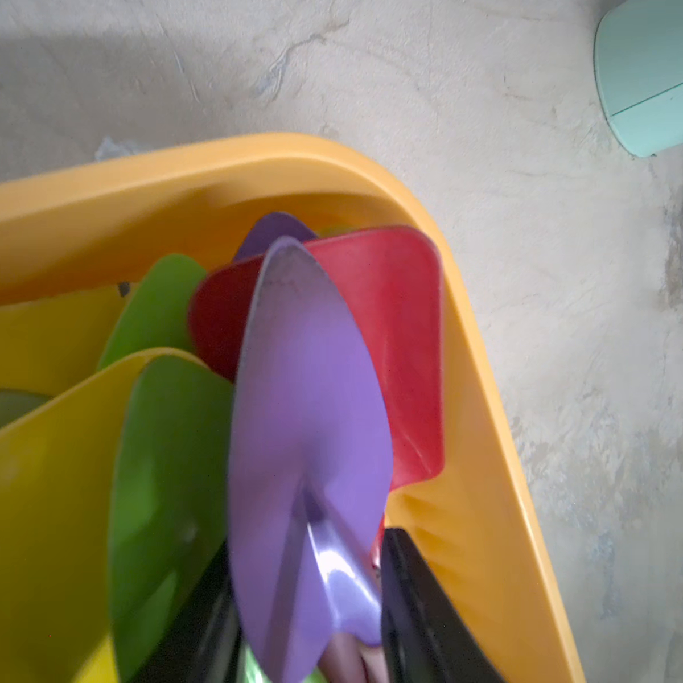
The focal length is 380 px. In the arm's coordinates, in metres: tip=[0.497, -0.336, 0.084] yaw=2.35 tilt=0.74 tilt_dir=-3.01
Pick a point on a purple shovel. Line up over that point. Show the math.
Purple shovel: at (298, 605)
Spot straight below the gripper: (250, 490)
Offset right in the picture ≈ -0.013 m (as if seen from straight overhead; perspective puts the point's pixel right of the landing spot)
Offset up in the picture ≈ -0.002 m
Picture right, in the arm's axes = (cos(yaw), sin(yaw)) = (cos(2.35), sin(2.35)) = (-0.703, 0.711)
Picture up, in the arm's axes = (-sin(yaw), cos(yaw)) = (-0.711, -0.703)
Move = offset right × picture right + offset up × picture up = -0.013 × (-0.703, 0.711) + (-0.002) × (-0.711, -0.703) = (0.011, -0.008) m
New position = tip + move = (0.497, -0.336) + (0.011, -0.008) = (0.508, -0.344) m
Distance to move = √(0.011² + (-0.008)²) = 0.014 m
Lined up before the move (within 0.02 m)? 0.014 < 0.02, so yes
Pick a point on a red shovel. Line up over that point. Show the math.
Red shovel: at (381, 264)
Spot straight below the gripper: (250, 490)
Offset right in the picture ≈ 0.011 m
Offset up in the picture ≈ 0.065 m
Picture right, in the arm's axes = (cos(yaw), sin(yaw)) = (cos(2.35), sin(2.35)) = (-0.703, 0.711)
Picture up, in the arm's axes = (-sin(yaw), cos(yaw)) = (-0.711, -0.703)
Move = offset right × picture right + offset up × picture up = 0.011 × (-0.703, 0.711) + 0.065 × (-0.711, -0.703) = (-0.054, -0.038) m
New position = tip + move = (0.497, -0.336) + (-0.054, -0.038) = (0.443, -0.374) m
Distance to move = √((-0.054)² + (-0.038)²) = 0.066 m
Lined up before the move (within 0.02 m)? 0.066 ≥ 0.02, so no
